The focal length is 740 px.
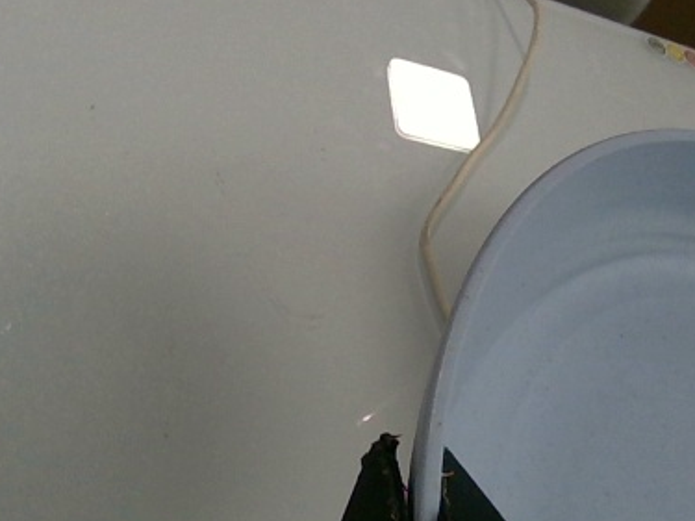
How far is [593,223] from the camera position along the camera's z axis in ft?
0.472

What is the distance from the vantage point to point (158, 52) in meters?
0.506

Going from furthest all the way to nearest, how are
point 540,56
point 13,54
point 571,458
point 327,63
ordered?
point 540,56 → point 327,63 → point 13,54 → point 571,458

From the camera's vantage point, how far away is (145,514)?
0.349 m

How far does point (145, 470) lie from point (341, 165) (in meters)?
0.256

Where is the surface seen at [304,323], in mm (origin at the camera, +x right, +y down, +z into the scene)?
(-26, 38, 445)

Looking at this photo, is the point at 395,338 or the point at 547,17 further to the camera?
the point at 547,17

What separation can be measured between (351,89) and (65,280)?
0.276 metres

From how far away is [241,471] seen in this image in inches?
15.02

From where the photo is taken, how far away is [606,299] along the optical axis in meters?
0.150

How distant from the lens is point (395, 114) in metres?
0.578

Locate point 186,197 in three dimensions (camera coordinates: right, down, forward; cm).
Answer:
(-9.9, -3.9, 45.4)

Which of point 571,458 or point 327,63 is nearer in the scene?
point 571,458

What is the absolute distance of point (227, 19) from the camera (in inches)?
21.86

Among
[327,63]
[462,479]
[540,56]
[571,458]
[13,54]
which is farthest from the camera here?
[540,56]

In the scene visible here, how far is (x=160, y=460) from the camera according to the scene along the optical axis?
0.364 metres

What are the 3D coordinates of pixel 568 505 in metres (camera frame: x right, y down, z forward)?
(0.037, 0.041, 0.124)

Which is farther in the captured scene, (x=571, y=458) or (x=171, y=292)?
(x=171, y=292)

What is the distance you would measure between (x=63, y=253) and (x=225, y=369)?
10.9cm

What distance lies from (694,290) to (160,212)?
1.105ft

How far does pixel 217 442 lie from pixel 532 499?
0.936ft

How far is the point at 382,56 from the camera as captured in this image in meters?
0.609

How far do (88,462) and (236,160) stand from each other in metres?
0.220
